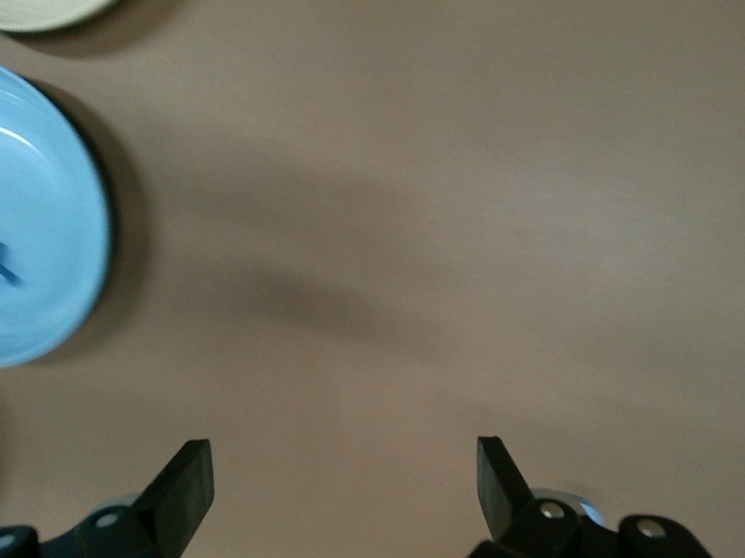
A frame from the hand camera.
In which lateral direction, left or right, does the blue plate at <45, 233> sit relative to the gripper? The answer is left.
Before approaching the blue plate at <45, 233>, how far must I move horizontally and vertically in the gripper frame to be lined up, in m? It's 0.206 metres to the left and 0.076 metres up.
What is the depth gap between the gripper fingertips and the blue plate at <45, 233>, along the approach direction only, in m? Roughly 0.143 metres ahead of the tips.
